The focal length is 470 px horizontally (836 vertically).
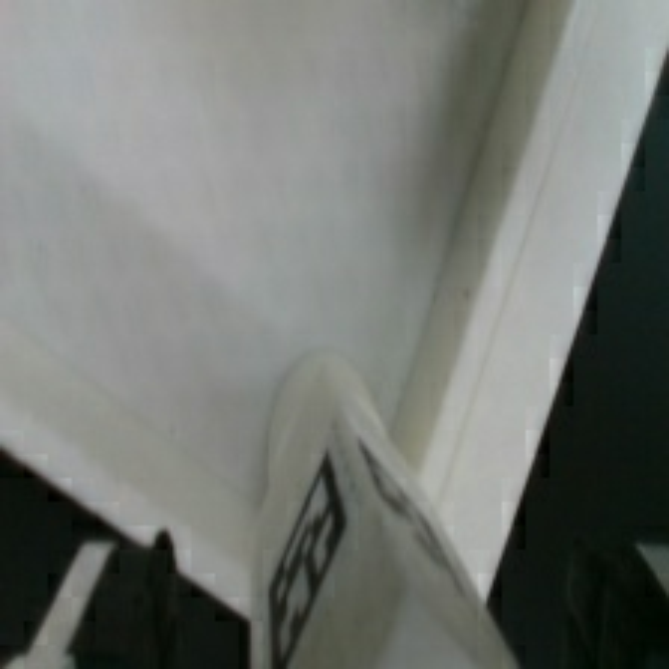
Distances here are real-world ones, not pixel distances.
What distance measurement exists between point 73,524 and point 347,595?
0.350 ft

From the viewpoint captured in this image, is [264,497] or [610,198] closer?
[610,198]

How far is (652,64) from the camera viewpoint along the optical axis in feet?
0.401

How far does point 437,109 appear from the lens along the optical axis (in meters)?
0.142

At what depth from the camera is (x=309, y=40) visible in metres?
0.134

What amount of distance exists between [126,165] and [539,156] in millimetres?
110

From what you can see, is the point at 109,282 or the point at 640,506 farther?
the point at 640,506

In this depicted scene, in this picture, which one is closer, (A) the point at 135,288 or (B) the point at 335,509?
(B) the point at 335,509

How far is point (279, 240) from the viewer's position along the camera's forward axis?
139 millimetres

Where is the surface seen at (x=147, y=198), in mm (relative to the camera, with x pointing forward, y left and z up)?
(132, 53, 20)

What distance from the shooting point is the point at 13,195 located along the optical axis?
0.126 meters

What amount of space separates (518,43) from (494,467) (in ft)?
0.235

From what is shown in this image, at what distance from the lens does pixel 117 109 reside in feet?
0.420

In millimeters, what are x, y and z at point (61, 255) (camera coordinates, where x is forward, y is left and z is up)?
(130, 76, 11)

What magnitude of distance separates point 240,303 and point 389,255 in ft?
0.150

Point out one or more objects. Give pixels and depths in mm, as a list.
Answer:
- leg (335, 539): 77 mm

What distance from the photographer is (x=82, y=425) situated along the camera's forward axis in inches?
4.72

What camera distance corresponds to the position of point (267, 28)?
132mm
